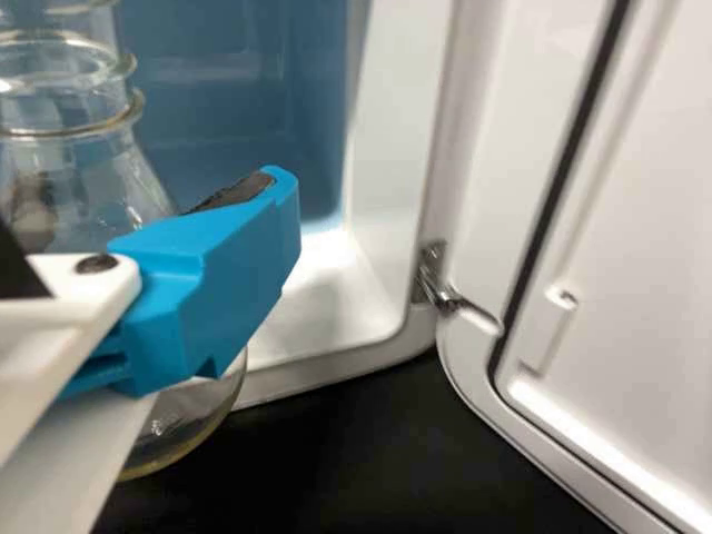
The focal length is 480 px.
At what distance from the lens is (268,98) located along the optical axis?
31.8 centimetres

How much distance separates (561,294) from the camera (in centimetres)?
15.6

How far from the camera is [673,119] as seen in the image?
4.55 inches

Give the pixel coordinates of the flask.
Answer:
(67, 167)

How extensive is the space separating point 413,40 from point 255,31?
17.3cm

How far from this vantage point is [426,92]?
0.155 m

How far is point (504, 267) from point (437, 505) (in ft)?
0.317

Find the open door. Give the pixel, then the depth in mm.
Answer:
(623, 278), 140 mm

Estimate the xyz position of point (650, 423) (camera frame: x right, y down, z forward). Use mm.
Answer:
(93, 48, 152)

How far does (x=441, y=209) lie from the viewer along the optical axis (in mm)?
177

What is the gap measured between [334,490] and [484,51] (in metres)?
0.164

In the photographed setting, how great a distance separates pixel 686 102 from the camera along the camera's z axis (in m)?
0.112

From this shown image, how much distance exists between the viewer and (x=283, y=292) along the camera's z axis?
0.766ft

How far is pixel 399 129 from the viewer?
0.580ft

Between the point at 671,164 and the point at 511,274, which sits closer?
the point at 671,164

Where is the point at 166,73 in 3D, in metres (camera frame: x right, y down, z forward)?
(-0.113, -0.119, 0.299)

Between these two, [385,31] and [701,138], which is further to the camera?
[385,31]

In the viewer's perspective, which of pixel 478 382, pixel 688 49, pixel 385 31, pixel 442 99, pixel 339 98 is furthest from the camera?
pixel 339 98

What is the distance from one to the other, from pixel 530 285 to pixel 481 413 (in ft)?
0.244
